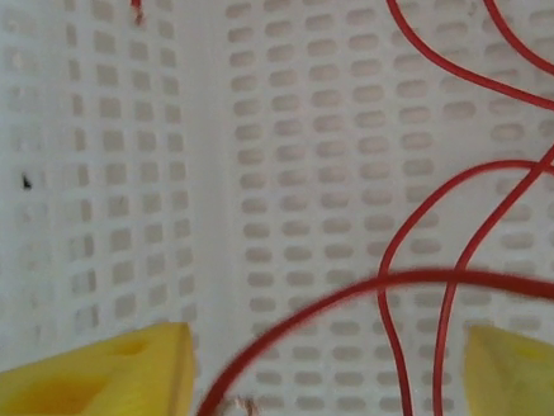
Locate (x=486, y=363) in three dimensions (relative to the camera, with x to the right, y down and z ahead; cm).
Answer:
(3.5, 2.6, 8.3)

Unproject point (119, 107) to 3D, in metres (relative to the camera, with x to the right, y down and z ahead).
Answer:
(-0.049, -0.032, 0.160)

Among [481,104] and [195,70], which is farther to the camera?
[195,70]

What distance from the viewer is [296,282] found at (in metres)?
0.190

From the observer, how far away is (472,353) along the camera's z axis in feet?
0.296

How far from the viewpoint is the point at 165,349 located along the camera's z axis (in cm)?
8.5

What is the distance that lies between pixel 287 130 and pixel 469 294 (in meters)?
0.088

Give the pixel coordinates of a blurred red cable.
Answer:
(477, 278)

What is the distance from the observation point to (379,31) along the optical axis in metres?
0.172

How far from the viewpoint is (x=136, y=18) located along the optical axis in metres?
0.167

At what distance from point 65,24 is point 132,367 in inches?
4.24

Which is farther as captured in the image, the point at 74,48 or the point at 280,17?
the point at 280,17

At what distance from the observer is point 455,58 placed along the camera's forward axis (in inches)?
6.51

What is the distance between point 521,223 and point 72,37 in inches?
6.04

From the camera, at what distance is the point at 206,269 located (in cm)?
19.2

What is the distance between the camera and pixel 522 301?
0.166 meters

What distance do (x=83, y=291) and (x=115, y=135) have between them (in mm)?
47
